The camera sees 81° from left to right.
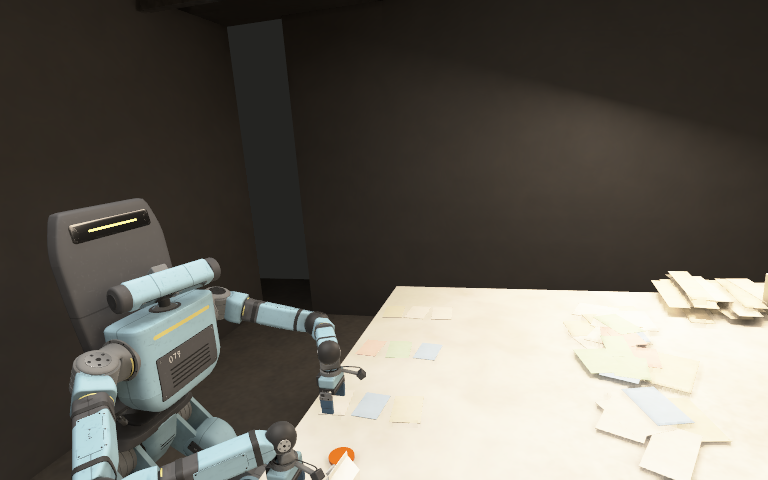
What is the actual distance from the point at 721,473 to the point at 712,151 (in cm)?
305.1

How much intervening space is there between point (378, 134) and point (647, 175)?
233.2cm

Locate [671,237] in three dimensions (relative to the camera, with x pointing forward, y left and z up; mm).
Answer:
(3806, -2416, 21)

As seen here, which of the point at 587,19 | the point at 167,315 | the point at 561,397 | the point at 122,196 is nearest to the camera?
the point at 167,315

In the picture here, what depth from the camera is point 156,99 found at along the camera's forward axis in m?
3.595

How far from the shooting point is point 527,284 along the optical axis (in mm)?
4212

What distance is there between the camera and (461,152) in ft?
13.420

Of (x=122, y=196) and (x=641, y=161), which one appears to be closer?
(x=122, y=196)

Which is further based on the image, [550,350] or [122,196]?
[122,196]

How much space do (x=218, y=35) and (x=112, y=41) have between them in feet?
4.390

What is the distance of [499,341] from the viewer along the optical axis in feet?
7.682

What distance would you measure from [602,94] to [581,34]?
506 millimetres

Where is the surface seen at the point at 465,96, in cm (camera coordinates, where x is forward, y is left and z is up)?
(397.1, -71.5, 125.8)

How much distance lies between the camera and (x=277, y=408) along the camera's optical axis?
3.181m

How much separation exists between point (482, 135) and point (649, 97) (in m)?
1.325

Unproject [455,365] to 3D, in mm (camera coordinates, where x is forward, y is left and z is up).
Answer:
(2131, -336, -591)

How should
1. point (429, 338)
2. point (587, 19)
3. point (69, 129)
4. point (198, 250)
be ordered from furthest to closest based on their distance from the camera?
point (198, 250)
point (587, 19)
point (69, 129)
point (429, 338)

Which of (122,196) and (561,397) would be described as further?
(122,196)

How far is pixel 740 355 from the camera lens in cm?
205.1

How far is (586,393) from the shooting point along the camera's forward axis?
72.48 inches

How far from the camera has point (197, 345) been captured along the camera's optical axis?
1.599 m

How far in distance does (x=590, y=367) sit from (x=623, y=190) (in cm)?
234.3

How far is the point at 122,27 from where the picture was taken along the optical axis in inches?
129.18
